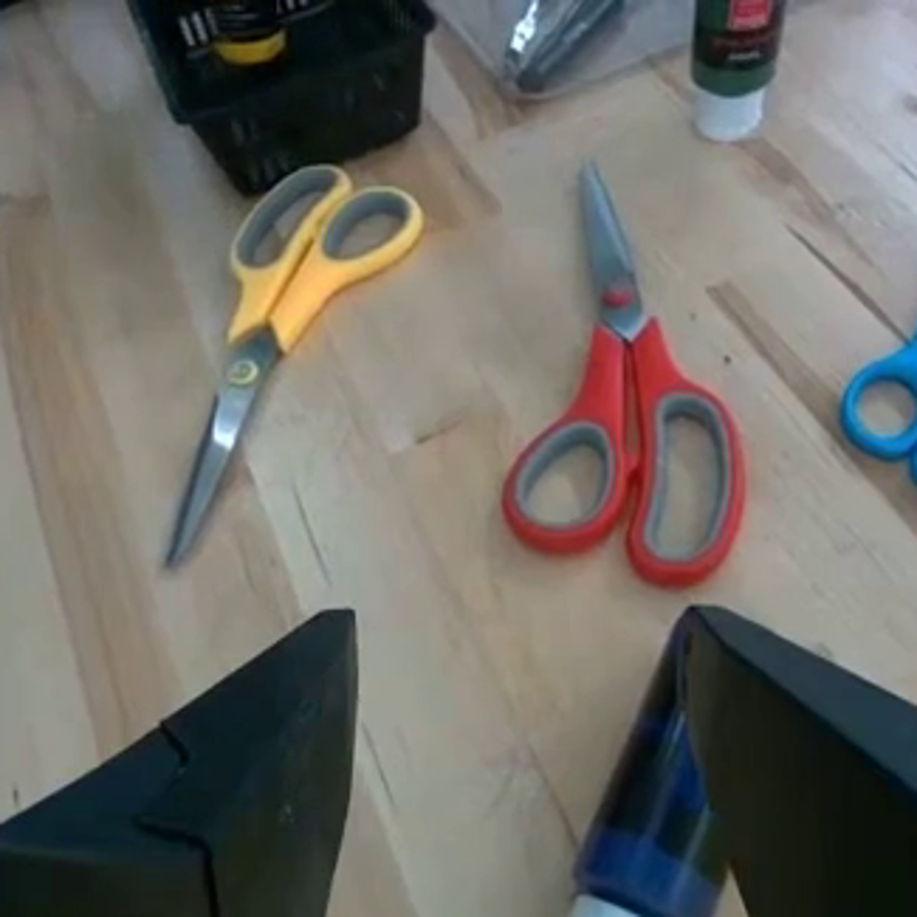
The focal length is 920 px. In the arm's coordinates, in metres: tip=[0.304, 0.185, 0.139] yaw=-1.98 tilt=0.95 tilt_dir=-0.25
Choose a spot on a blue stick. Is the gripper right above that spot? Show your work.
Blue stick: at (650, 845)
Where the gripper would land: (614, 867)
Gap right in the image ≈ 0.008 m
Gap up in the image ≈ 0.004 m
Image right, in the arm's axes = (cos(yaw), sin(yaw)) = (cos(-1.98), sin(-1.98)) = (-0.398, -0.917)
Image up, in the arm's axes = (-sin(yaw), cos(yaw)) = (0.917, -0.398)
Move = gap right · image right + gap up · image up = 0.008 · (-0.398, -0.917) + 0.004 · (0.917, -0.398) = (0.000, -0.009) m
Target = tip + move = (0.304, 0.185) + (0.000, -0.009) = (0.304, 0.176) m
Length of the move = √(0.000² + (-0.009)²) = 0.009 m
Lined up (within 0.02 m)? 0.009 < 0.02, so yes
